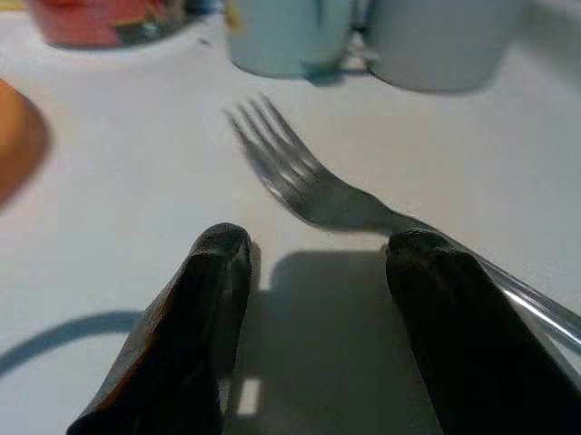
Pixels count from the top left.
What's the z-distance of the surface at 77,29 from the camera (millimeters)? About 231 millimeters from the camera.
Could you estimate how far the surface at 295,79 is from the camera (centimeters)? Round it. Looks like 21 centimeters.
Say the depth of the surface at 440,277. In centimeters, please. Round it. Its depth is about 7 centimeters.
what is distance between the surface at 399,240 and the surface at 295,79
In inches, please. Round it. That's roughly 6 inches.
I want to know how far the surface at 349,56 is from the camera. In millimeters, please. 199 millimeters, roughly.
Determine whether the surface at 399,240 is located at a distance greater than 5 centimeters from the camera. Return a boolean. true
